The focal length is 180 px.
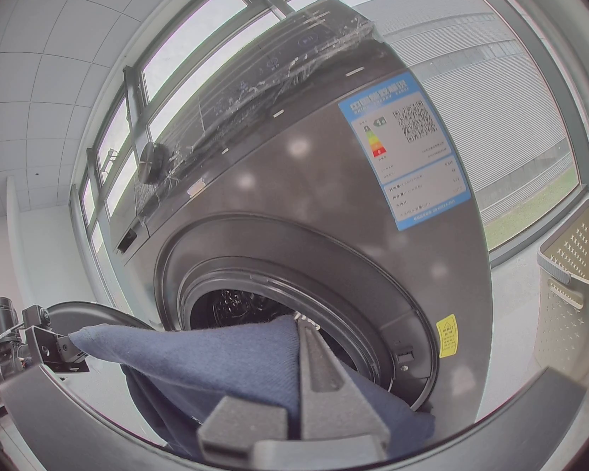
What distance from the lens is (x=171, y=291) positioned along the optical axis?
0.882ft

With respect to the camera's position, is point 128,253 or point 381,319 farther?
point 128,253

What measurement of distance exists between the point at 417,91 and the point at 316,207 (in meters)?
0.125

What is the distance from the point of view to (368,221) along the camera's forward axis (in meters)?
0.136

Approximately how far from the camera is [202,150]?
6.40 inches

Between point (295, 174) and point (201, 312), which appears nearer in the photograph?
point (295, 174)

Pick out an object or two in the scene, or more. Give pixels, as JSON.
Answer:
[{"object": "shirt", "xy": [217, 363]}]

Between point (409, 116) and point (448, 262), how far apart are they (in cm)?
11.6

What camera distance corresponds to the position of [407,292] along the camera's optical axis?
0.138 m

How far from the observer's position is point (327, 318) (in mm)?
173

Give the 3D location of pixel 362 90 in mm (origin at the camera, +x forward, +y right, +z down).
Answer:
(111, 53, -110)

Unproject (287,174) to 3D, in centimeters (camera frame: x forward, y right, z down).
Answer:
(14.7, -0.6, -5.1)

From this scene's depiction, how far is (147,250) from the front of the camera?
255 mm

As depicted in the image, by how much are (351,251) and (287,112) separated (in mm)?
127

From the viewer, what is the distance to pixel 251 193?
0.533 ft

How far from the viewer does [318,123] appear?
0.128m

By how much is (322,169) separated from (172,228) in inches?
8.06

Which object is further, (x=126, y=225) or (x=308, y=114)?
(x=126, y=225)
